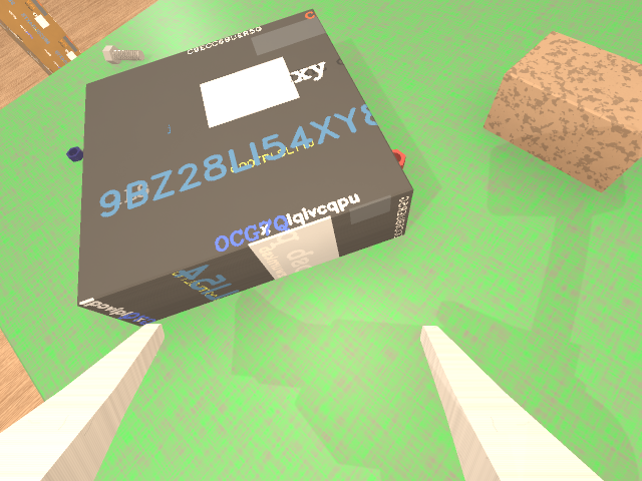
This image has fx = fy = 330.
Prompt: What's the distance to the bolt located at column 120, row 55 from the camera position? Roughly is fine.
Response: 0.28 m.

Prompt: how much further back is the nut located at column 75, row 153 compared to the box located at column 229, row 172
Roughly is fine.
Response: 0.09 m.

Prompt: What depth does the camera see the spot at pixel column 84, row 359 at? Roughly is fine.
Response: 0.18 m.

Prompt: The spot at pixel column 2, row 281 vs the spot at pixel column 238, row 226, which is nearer the lens?
Response: The spot at pixel column 238, row 226.

Prompt: Find the depth of the spot at pixel column 464, row 145. Roughly is fine.
Response: 0.20 m.

Prompt: What is the depth value of the spot at pixel column 36, row 152? Roughly is fine.
Response: 0.25 m.

Prompt: is the spot at pixel column 394, row 71 more distant from the lens than the spot at pixel column 405, row 197
(yes/no)
Response: Yes.

